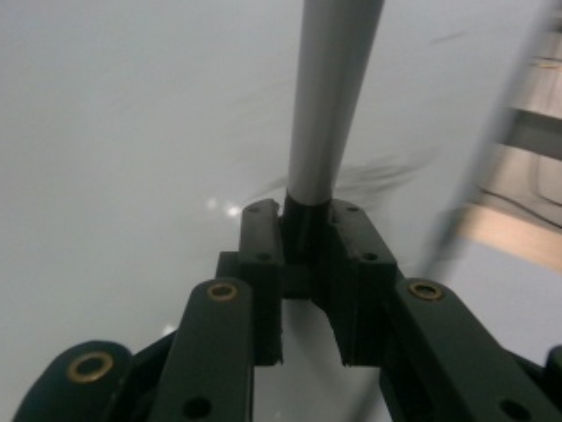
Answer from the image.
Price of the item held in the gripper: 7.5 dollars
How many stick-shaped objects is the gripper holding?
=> The gripper is holding one stick-shaped object.
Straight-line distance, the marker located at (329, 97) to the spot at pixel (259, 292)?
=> 3.9 centimetres or so.
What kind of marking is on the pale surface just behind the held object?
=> Faint dark grey smudges
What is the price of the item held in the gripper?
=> The item held in the gripper costs 7.5 dollars.
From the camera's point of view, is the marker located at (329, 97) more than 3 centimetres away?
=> Yep
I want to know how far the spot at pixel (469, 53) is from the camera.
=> Maybe 12.8 centimetres.
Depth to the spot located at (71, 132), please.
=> Its depth is about 17.5 centimetres.
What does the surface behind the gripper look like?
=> A shiny, whitish-grey board-like surface
